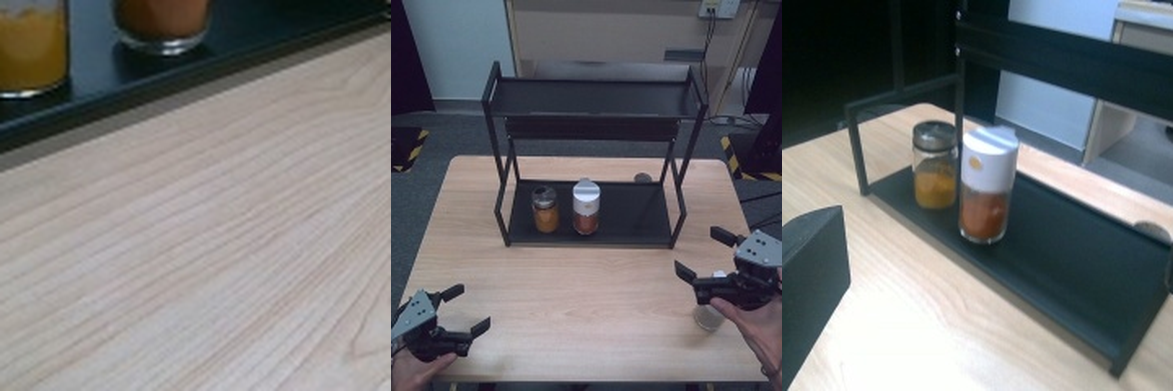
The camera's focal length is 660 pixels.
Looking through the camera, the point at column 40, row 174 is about thirteen inches away.
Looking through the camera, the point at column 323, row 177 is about fourteen inches away.
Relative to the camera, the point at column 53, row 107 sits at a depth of fourteen inches.
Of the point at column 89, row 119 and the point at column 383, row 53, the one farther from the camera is the point at column 383, row 53.
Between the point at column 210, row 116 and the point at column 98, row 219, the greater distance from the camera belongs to the point at column 210, row 116.
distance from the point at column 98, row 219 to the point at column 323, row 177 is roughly five inches
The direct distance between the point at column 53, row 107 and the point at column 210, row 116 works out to four inches.
